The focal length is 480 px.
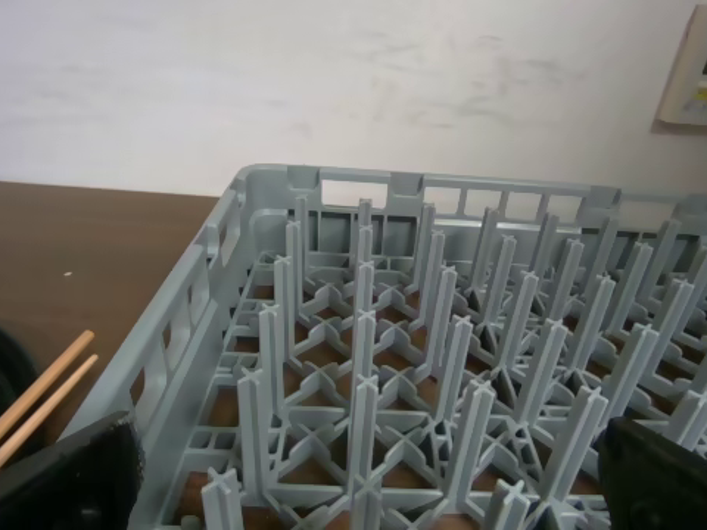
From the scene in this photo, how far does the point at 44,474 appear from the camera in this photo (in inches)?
2.73

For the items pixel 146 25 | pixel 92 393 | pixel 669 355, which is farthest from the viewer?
pixel 146 25

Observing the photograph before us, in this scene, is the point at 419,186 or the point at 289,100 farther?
the point at 289,100

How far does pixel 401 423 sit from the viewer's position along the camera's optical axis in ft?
0.980

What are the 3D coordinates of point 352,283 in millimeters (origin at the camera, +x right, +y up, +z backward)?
(0, -16, -429)

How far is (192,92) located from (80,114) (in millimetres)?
144

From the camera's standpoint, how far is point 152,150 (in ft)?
2.002

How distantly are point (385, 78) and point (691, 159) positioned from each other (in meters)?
0.420

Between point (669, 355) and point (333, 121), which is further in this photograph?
point (333, 121)

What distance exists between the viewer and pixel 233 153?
1.999 ft

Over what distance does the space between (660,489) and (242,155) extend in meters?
0.595

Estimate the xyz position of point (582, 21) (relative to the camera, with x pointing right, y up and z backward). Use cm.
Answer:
(26.2, 27.9, -53.4)

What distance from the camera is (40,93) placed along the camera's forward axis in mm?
580

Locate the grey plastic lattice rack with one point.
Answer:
[492,339]

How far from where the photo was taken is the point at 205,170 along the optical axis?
62.1 centimetres

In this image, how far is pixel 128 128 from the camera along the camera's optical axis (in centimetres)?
59.7

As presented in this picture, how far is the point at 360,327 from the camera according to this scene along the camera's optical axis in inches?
10.36

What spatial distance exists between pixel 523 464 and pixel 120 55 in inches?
23.09
